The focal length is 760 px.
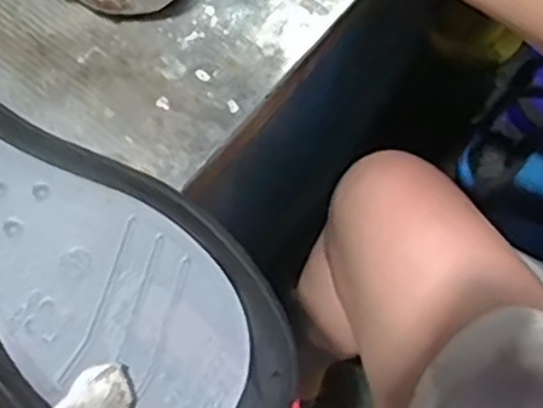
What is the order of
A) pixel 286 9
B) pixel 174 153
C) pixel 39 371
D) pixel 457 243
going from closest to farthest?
pixel 39 371, pixel 174 153, pixel 286 9, pixel 457 243

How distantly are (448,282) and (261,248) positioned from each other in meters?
0.464

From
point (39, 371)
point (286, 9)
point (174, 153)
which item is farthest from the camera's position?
point (286, 9)

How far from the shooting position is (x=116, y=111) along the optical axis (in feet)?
1.441

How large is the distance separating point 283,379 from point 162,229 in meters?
0.090

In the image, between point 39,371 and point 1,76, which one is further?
point 1,76

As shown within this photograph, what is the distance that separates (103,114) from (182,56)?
0.199 feet

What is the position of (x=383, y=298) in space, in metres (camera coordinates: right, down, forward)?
(0.083, 0.069, 0.580)

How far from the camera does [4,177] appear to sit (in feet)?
1.222

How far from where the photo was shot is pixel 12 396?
0.333 metres

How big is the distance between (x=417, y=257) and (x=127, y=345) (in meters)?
0.289

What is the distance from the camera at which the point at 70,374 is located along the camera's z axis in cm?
33.9

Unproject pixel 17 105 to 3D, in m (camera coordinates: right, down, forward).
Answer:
(-0.148, -0.057, 0.434)

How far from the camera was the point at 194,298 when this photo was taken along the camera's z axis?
13.74 inches

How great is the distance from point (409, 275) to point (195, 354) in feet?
0.887

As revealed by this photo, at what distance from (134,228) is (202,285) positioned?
0.045 meters

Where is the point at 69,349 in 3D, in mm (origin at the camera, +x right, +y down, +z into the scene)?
(-90, 64, 345)

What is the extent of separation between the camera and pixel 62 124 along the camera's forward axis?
1.422 feet

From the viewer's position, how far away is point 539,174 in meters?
0.990

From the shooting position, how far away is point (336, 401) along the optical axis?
1.042 metres

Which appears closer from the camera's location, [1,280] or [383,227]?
[1,280]

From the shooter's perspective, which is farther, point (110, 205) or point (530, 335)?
point (530, 335)

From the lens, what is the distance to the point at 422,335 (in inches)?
22.13
